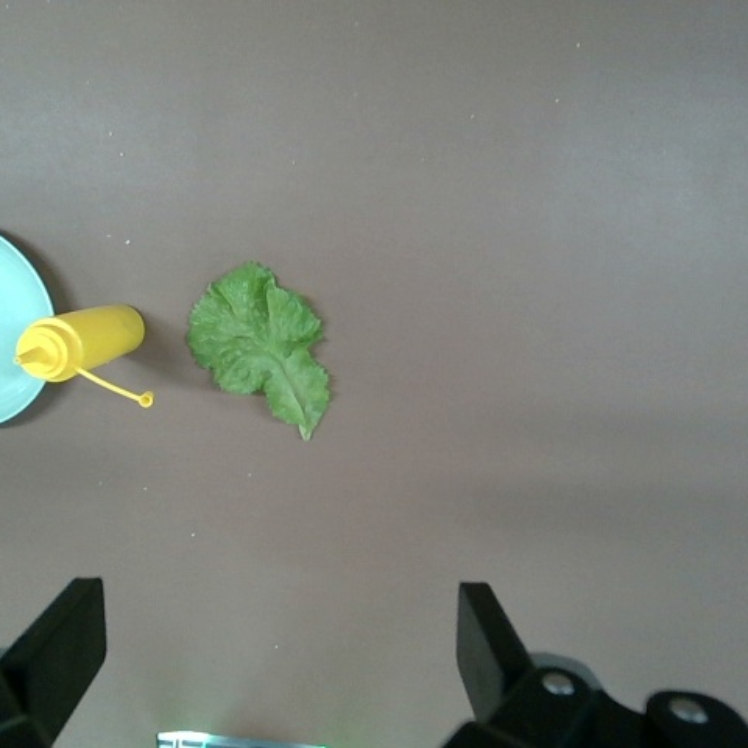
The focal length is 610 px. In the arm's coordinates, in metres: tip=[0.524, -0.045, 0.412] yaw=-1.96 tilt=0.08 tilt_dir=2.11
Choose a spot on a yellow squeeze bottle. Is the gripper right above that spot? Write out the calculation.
Yellow squeeze bottle: pixel (61, 346)
Going straight down, the gripper lands at: (331, 361)
Offset right in the image ≈ -0.188 m
Offset up in the image ≈ 0.034 m
Image right, in the arm's axes = (cos(yaw), sin(yaw)) = (cos(-1.96), sin(-1.96)) = (-0.379, -0.925)
Image up, in the arm's axes = (-sin(yaw), cos(yaw)) = (0.925, -0.379)
Move = offset right · image right + offset up · image up = -0.188 · (-0.379, -0.925) + 0.034 · (0.925, -0.379) = (0.103, 0.161) m
Target = tip + move = (0.524, -0.045) + (0.103, 0.161) = (0.627, 0.116) m
Distance to move = √(0.103² + 0.161²) = 0.191 m
Lined up (within 0.02 m)? 0.191 ≥ 0.02, so no
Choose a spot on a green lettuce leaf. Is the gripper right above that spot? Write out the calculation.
Green lettuce leaf: pixel (254, 331)
Going straight down, the gripper lands at: (331, 361)
Offset right in the image ≈ -0.070 m
Offset up in the image ≈ 0.029 m
Image right, in the arm's axes = (cos(yaw), sin(yaw)) = (cos(-1.96), sin(-1.96)) = (-0.379, -0.925)
Image up, in the arm's axes = (-sin(yaw), cos(yaw)) = (0.925, -0.379)
Move = offset right · image right + offset up · image up = -0.070 · (-0.379, -0.925) + 0.029 · (0.925, -0.379) = (0.053, 0.054) m
Target = tip + move = (0.524, -0.045) + (0.053, 0.054) = (0.577, 0.009) m
Distance to move = √(0.053² + 0.054²) = 0.076 m
Lined up (within 0.02 m)? 0.076 ≥ 0.02, so no
